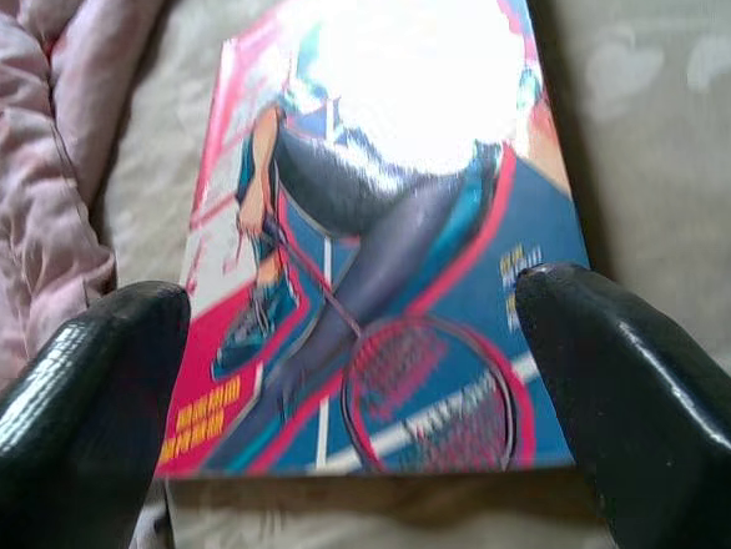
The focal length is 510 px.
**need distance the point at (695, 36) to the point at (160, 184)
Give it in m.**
0.207

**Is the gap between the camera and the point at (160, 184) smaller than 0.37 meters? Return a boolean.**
True

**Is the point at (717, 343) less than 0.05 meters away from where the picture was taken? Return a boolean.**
False

